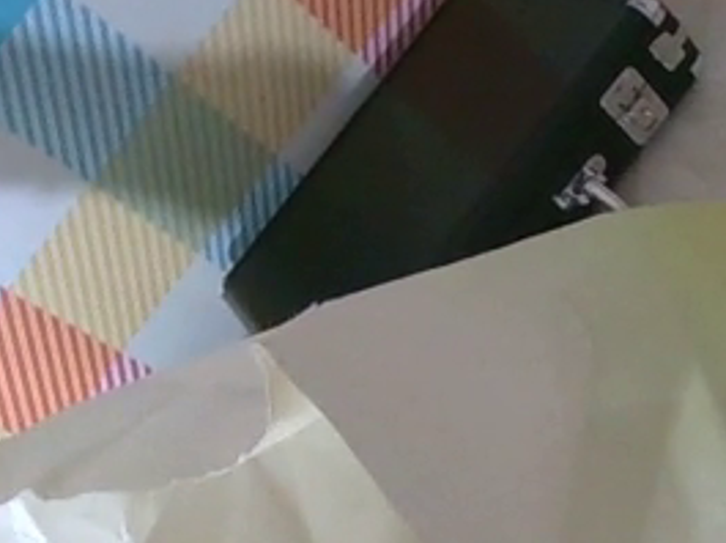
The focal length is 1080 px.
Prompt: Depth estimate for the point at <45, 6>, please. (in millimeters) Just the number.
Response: 684

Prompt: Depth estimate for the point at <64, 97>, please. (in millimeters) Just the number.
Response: 706

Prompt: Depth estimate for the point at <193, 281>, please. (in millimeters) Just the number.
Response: 784

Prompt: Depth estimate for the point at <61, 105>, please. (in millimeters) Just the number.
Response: 708

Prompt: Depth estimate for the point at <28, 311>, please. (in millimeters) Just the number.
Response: 746

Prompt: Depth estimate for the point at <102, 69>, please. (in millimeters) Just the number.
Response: 710

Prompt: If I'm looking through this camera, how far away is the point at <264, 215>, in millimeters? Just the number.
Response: 786

